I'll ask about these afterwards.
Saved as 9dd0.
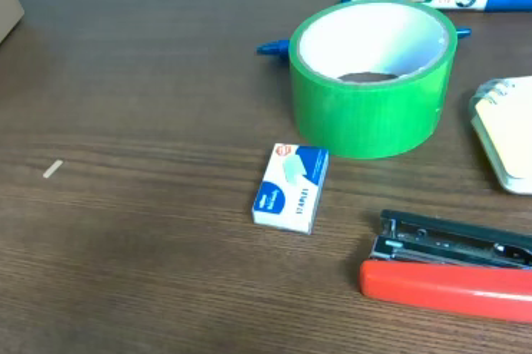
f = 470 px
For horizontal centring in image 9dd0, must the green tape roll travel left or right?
left

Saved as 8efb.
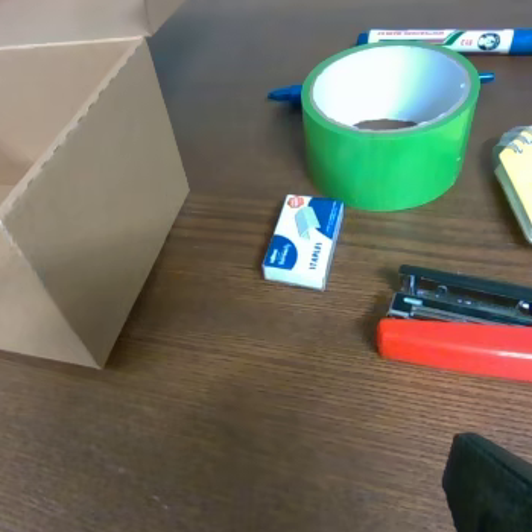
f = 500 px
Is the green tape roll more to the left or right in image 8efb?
right

